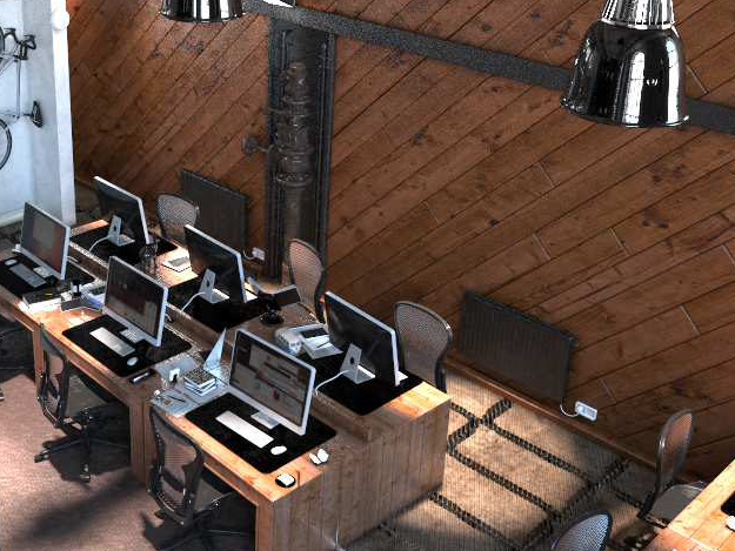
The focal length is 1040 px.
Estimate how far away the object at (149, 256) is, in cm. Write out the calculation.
Edges: (148, 232), (147, 273)
True size ≈ 36.2 cm
Size in the image = √((148 − 147)² + (273 − 232)²) = 41 px
Distance from the camera = focal length × true size ÷ size in the image = 1040 × 36.2 ÷ 41 = 918.2 cm
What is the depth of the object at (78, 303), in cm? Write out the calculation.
Edges: (59, 305), (102, 303)
True size ≈ 35.4 cm
Size in the image = √((102 − 59)² + (305 − 303)²) = 43 px
Distance from the camera = focal length × true size ÷ size in the image = 1040 × 35.4 ÷ 43 = 856.2 cm
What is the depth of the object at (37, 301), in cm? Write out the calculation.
Edges: (18, 305), (61, 298)
True size ≈ 36.3 cm
Size in the image = √((61 − 18)² + (305 − 298)²) = 44 px
Distance from the camera = focal length × true size ÷ size in the image = 1040 × 36.3 ÷ 44 = 858.0 cm
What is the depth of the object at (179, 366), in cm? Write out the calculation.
Edges: (160, 374), (193, 357)
True size ≈ 27.6 cm
Size in the image = √((193 − 160)² + (374 − 357)²) = 37 px
Distance from the camera = focal length × true size ÷ size in the image = 1040 × 27.6 ÷ 37 = 775.8 cm
